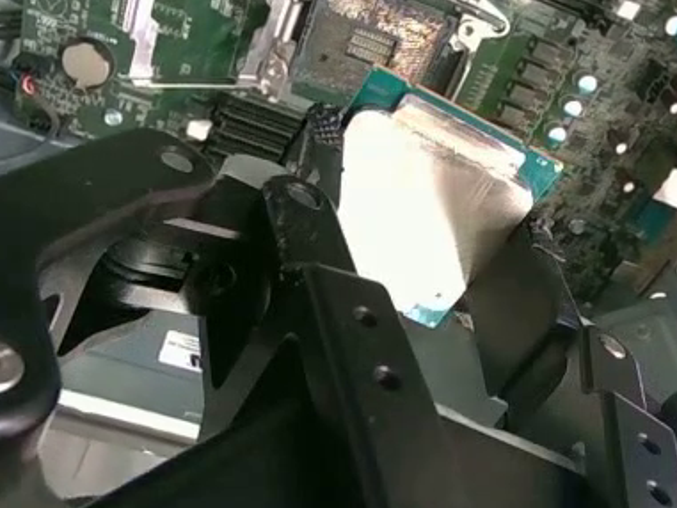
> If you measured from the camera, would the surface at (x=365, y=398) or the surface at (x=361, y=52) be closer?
The surface at (x=365, y=398)
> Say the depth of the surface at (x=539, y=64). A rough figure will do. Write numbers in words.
Thirty centimetres
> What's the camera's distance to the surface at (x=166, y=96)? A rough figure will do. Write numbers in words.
Thirty-two centimetres
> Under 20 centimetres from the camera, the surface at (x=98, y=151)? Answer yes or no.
Yes
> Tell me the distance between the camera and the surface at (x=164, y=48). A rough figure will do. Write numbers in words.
Thirty-one centimetres
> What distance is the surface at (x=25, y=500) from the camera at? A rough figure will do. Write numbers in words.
Six centimetres
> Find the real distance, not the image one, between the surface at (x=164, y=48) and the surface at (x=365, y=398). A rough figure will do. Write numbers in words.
Twenty-seven centimetres
